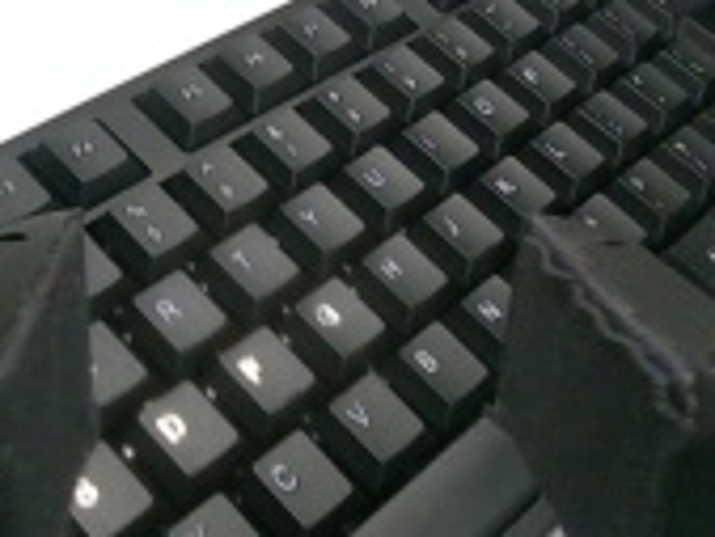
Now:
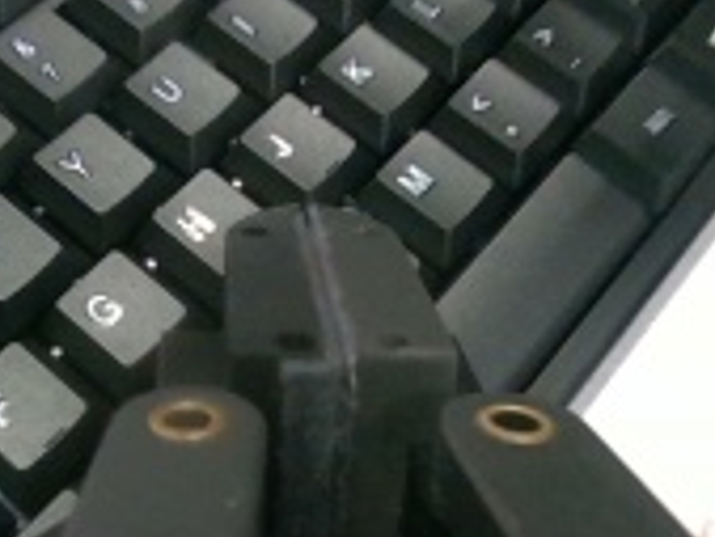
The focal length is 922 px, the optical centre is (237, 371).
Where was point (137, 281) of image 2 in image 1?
[351, 300]
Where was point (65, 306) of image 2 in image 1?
[301, 308]
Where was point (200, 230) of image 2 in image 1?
[395, 273]
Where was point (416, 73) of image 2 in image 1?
[548, 193]
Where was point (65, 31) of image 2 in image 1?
[303, 126]
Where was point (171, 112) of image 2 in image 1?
[376, 191]
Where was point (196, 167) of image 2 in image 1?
[389, 232]
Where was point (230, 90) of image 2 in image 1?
[418, 184]
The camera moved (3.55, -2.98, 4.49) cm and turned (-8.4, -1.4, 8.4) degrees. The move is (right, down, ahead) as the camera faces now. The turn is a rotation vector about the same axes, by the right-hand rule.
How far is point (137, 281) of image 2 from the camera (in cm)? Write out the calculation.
Same point in image 1: (351, 300)
Lens distortion: small
Corrected for the turn = (351, 300) rotated by (8.4, 1.4, -8.4) degrees = (355, 143)
Parallax in x = 355 − 137 = 218 px
Pixels from centre = 355 − 237 = 118 px
Depth = (focal length × move right − pixels from centre × move ahead) / parallax = (922 × 3.55 − 118 × 4.49) / 218 = (3273.1 − 529.82) / 218 = 2743.28 / 218 = 12.6 cm
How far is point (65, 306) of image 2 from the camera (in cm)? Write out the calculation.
Same point in image 1: (301, 308)
Lens distortion: small
Corrected for the turn = (301, 308) rotated by (8.4, 1.4, -8.4) degrees = (305, 159)
Parallax in x = 305 − 65 = 240 px
Pixels from centre = 305 − 237 = 68 px
Depth = (focal length × move right − pixels from centre × move ahead) / parallax = (922 × 3.55 − 68 × 4.49) / 240 = (3273.1 − 305.32) / 240 = 2967.78 / 240 = 12.4 cm
